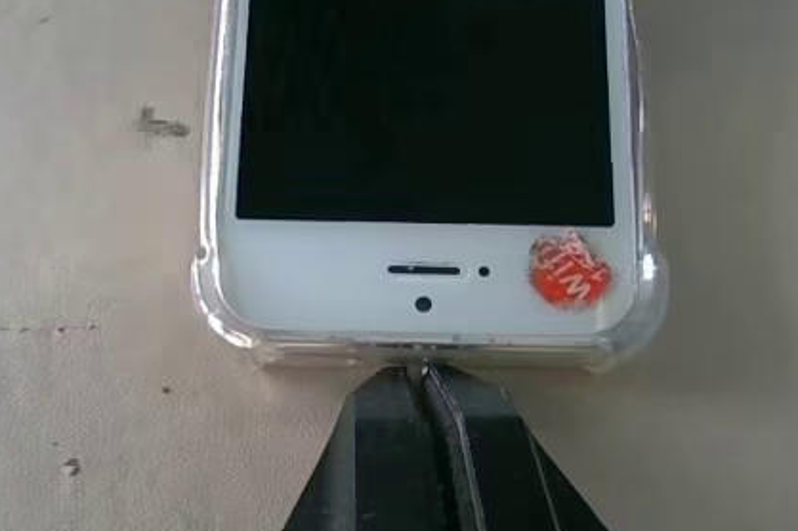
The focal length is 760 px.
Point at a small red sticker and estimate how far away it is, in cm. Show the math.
Position in the image: (567, 268)
Edge pixels: (535, 241), (596, 302)
Apparent span = √((596 − 535)² + (302 − 241)²) = 86 px
True span ≈ 1.2 cm
Depth = focal length × true span ÷ apparent span = 760 × 1.2 ÷ 86 = 10.6 cm
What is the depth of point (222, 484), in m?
0.099
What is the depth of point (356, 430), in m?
0.084
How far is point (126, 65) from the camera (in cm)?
11.3
